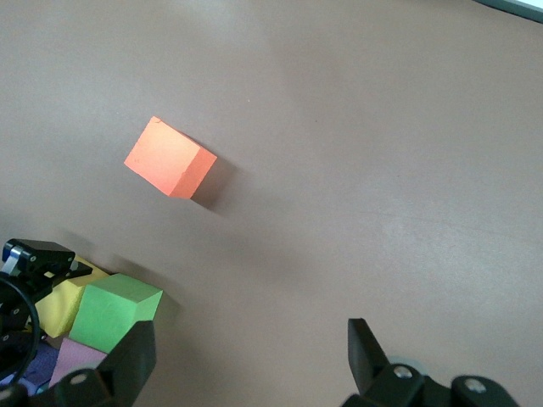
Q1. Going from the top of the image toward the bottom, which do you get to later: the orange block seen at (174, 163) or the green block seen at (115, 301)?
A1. the green block

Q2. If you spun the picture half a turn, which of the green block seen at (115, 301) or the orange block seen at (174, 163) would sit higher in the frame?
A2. the green block

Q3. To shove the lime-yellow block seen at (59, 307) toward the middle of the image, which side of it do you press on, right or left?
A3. left

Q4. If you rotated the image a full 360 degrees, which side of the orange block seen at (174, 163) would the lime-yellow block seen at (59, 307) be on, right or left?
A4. left

